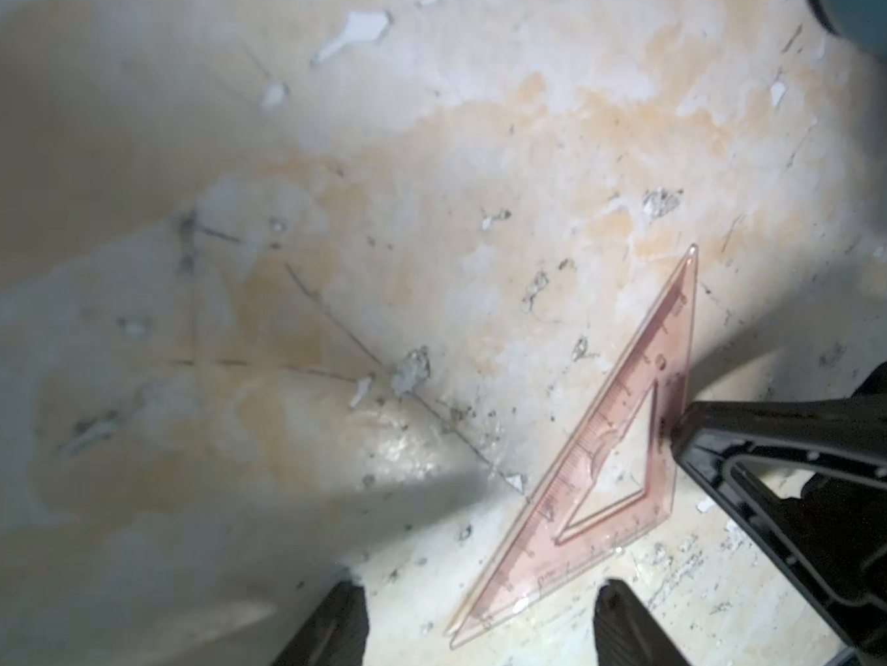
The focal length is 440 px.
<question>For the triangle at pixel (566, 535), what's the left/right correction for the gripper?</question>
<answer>Looks like 2.3 cm right.</answer>
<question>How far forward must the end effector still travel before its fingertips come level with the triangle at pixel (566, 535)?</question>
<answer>Roughly 2.7 cm ahead of the tips.</answer>
